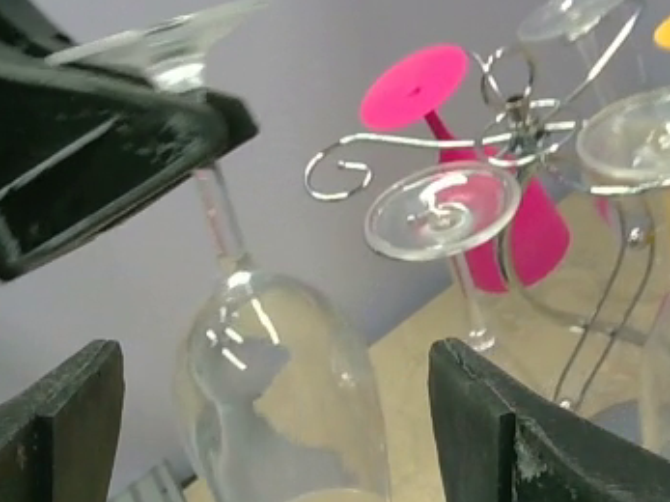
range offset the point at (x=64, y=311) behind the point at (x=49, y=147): 52.8 cm
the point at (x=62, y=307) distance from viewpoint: 75.5 cm
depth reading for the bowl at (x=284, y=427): 23.2 cm
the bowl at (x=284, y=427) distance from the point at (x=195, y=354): 3.6 cm
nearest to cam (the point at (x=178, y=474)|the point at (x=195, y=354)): the point at (x=195, y=354)
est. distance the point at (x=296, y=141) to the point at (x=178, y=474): 39.3 cm
